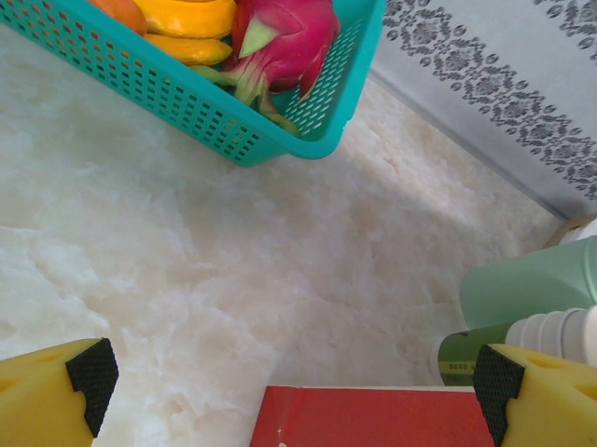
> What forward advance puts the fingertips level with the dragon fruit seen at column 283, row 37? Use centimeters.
Around 28.2 centimeters.
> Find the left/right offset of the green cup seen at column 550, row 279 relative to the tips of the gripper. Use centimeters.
Right 25.0 centimeters.
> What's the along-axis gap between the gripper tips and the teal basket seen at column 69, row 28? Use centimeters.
Around 21.6 centimeters.
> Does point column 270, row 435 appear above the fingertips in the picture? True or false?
False.
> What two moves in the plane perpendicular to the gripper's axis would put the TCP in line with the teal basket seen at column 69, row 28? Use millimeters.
Left 157 millimeters; up 85 millimeters.
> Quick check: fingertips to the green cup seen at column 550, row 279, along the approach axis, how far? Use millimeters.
Around 229 millimeters.
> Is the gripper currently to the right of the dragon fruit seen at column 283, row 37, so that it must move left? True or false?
True.
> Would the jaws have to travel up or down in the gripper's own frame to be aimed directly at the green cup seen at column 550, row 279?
Down.
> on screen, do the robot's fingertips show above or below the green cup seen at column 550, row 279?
Below.
